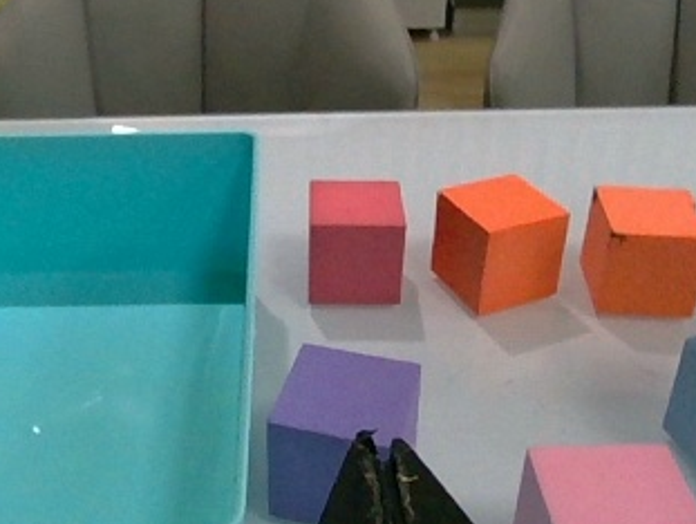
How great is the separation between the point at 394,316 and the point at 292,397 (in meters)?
0.18

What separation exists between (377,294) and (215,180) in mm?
124

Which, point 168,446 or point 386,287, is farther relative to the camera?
point 386,287

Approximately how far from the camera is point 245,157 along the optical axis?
0.55 m

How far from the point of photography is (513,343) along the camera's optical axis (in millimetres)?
550

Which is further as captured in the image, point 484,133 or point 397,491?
point 484,133

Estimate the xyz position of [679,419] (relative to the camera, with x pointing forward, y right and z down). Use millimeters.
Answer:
(471, 168, 80)

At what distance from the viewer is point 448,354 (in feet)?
1.76

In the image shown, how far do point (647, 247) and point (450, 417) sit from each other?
0.16 meters

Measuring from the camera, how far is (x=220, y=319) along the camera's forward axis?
0.55 m

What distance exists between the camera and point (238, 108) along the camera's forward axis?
1037mm

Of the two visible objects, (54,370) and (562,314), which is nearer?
(54,370)

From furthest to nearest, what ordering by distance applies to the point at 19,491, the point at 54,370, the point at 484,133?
the point at 484,133
the point at 54,370
the point at 19,491

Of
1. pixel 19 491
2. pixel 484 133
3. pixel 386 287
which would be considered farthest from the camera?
pixel 484 133

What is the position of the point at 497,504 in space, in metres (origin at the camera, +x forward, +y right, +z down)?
(0.439, 0.072, 0.117)

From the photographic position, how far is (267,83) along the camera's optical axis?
101.8 cm

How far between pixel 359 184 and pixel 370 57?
0.39 m

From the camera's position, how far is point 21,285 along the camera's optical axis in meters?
0.57

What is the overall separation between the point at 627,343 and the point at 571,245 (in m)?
0.12

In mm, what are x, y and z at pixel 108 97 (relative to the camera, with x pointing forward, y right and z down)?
(1024, -281, -193)

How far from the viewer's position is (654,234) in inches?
21.25

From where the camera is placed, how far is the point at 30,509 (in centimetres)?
42.0

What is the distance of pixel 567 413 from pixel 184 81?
0.69m
